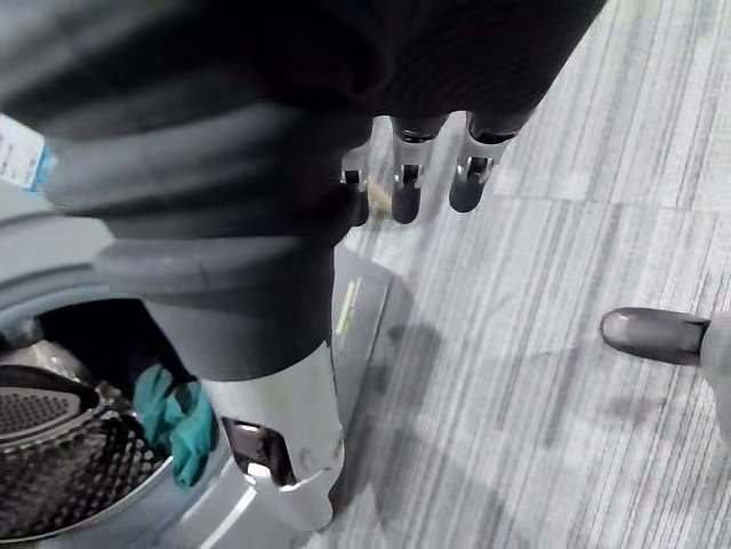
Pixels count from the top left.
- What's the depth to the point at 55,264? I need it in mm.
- 264 millimeters
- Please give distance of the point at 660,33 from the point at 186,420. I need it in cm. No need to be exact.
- 94 centimeters
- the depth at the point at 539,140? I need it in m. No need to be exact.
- 0.62 meters
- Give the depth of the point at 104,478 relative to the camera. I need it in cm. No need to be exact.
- 46 centimeters
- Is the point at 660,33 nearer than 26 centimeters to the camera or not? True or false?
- false
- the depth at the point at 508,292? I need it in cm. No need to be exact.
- 60 centimeters
